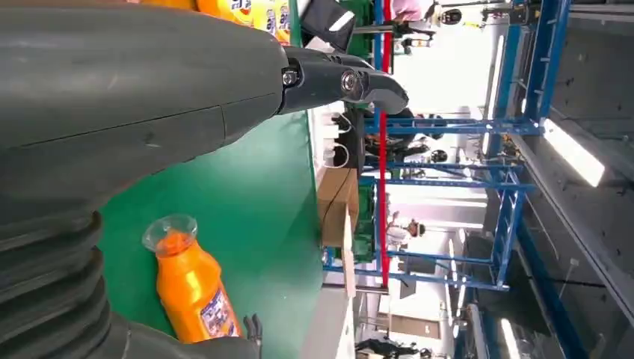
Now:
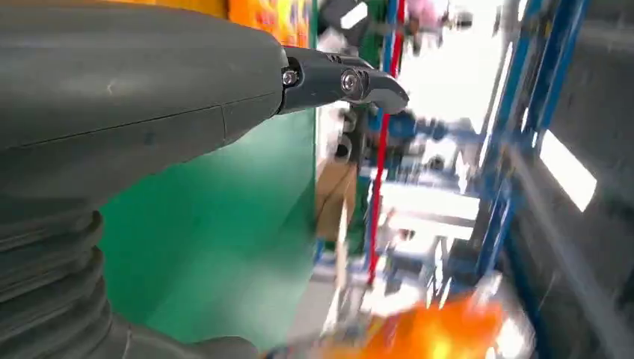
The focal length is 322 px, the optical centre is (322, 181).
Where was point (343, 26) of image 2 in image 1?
[330, 28]
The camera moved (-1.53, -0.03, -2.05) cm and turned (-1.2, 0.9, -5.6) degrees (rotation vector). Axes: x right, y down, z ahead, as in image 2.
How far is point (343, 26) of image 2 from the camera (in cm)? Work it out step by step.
In image 1: (330, 28)
Lens distortion: small
Corrected for the turn = (330, 28) rotated by (1.2, -0.9, 5.6) degrees = (340, 21)
Shift in y = 21 - 26 = -5 px, too small to triangulate
Estimated depth ~ 94.0 cm
